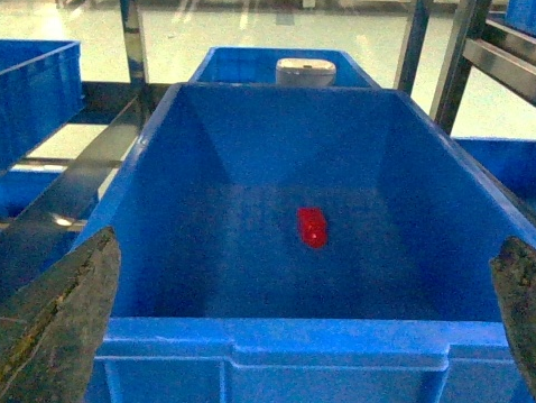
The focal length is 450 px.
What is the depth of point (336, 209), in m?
0.689
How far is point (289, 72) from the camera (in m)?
0.968
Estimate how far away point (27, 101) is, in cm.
85.3
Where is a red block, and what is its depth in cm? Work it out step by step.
Pixel: (314, 226)
Edge pixels: (311, 208), (314, 248)
Span in the image = √((314 − 311)² + (248 − 208)²) = 40 px
Physical span ≈ 5.7 cm
Depth = focal length × physical span / span in the image = 450 × 5.7 / 40 = 64.1 cm
